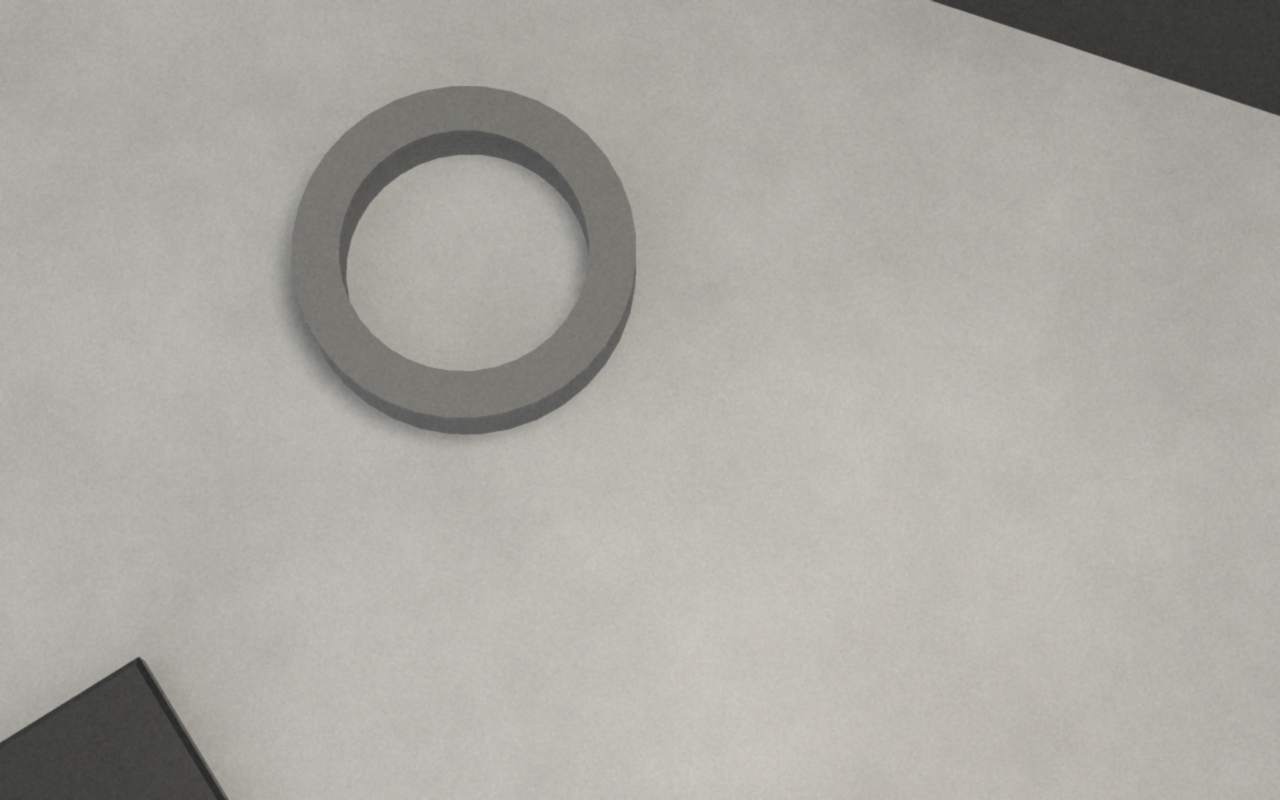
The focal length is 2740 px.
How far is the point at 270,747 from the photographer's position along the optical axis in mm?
821

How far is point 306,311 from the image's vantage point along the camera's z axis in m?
0.83

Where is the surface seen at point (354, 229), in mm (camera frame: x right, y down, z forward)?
(-89, -53, 856)

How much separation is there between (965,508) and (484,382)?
152mm

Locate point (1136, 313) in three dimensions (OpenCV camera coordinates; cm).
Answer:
(15.5, -2.7, 85.4)

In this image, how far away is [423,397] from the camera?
2.694 ft

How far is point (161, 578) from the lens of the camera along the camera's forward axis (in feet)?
2.73

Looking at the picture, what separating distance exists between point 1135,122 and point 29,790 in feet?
1.30

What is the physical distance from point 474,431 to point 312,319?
60mm

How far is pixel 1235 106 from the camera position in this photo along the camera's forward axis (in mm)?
869

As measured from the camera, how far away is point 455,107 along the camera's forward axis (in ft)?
2.76

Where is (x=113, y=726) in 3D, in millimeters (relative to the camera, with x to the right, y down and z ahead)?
(-155, 96, 807)

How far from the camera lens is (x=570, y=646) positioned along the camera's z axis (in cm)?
82.9

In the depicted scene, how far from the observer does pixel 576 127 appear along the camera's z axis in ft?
2.76

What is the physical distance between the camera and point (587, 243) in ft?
2.79

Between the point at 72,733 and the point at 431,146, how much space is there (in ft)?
0.69

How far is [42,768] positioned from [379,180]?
0.674 ft

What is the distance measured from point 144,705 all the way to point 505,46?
23.6 centimetres
